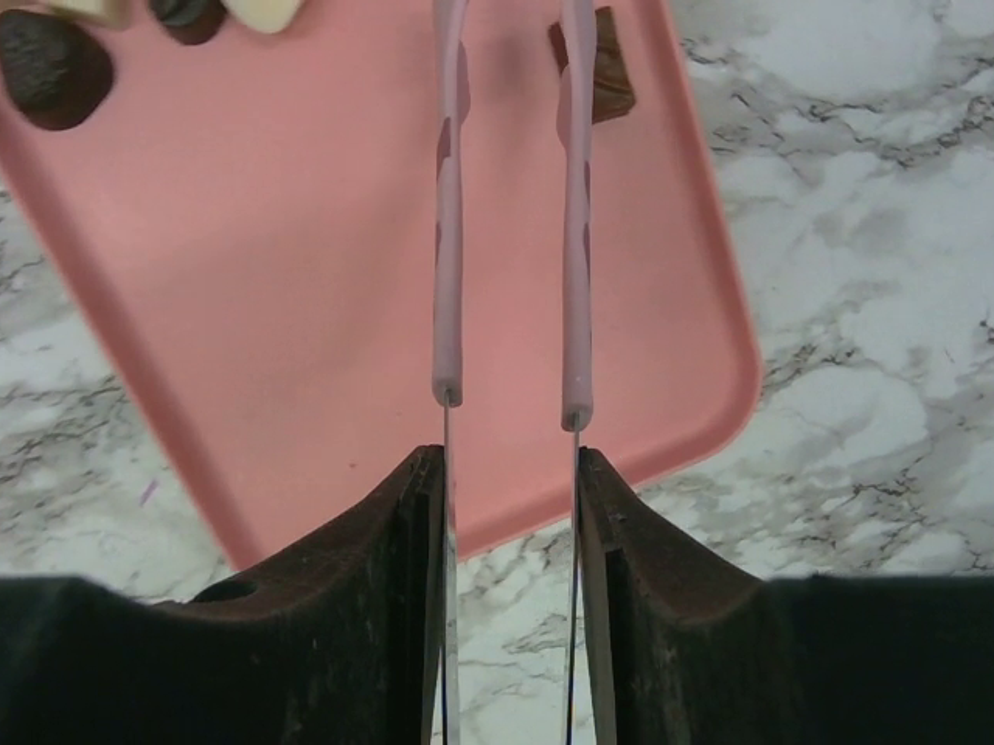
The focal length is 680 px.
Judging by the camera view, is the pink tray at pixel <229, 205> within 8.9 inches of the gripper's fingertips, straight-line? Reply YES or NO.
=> YES
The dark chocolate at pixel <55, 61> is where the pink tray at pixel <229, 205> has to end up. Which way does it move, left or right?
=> left
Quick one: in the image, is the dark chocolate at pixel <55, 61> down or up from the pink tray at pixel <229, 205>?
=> up
